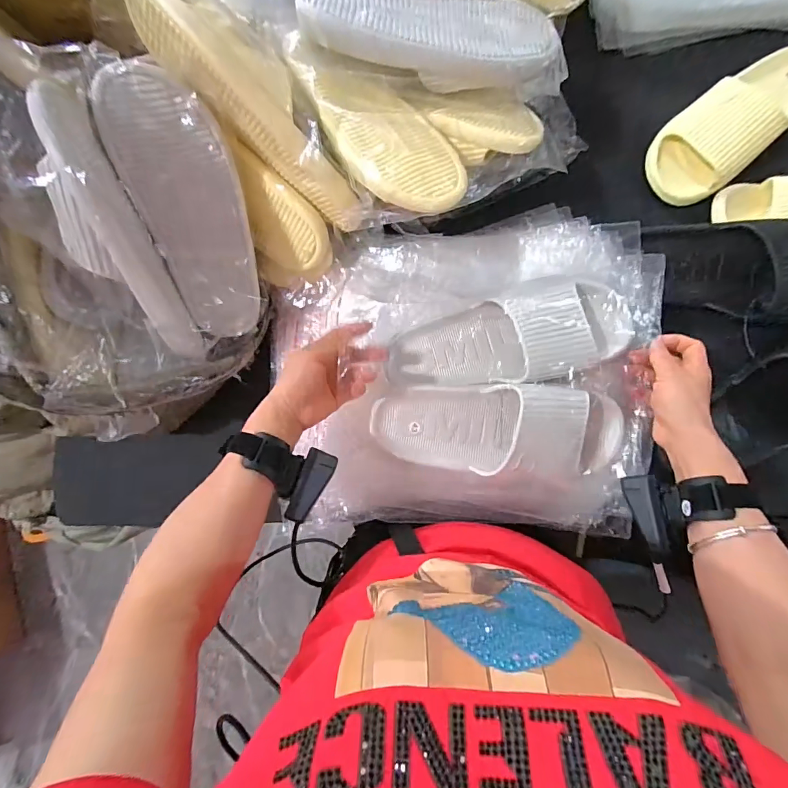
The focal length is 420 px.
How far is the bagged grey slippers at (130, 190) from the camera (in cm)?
44.3
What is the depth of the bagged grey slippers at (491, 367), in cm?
46.2
